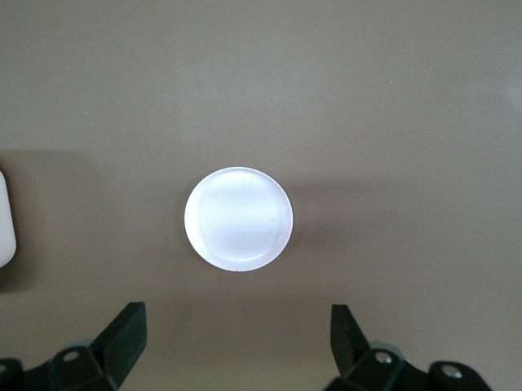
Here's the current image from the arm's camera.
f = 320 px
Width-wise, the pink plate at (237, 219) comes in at 18.5 centimetres.
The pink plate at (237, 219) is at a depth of 55.2 centimetres.
